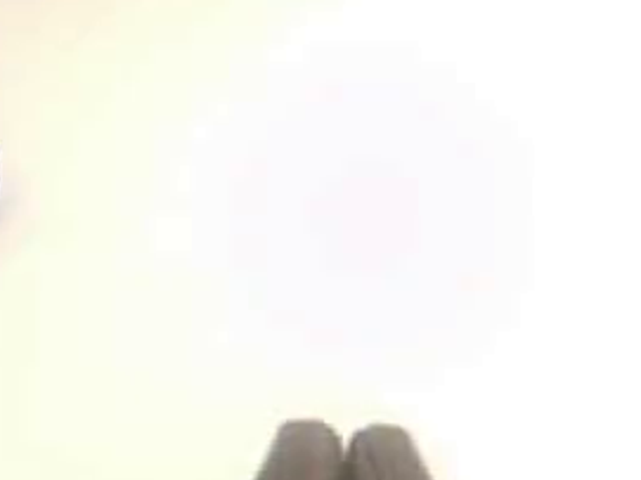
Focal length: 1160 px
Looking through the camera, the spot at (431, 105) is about 47.2 centimetres away.
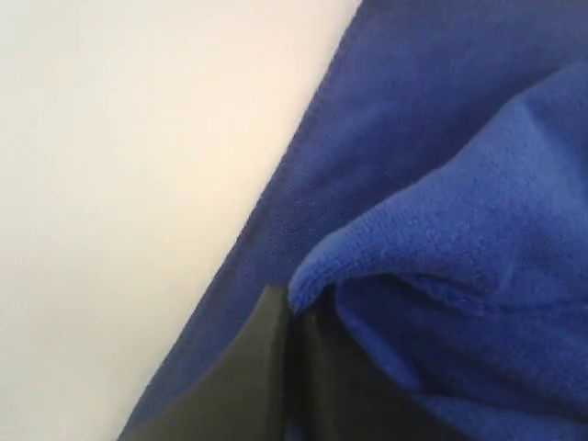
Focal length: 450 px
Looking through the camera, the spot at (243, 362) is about 8.0 centimetres away.
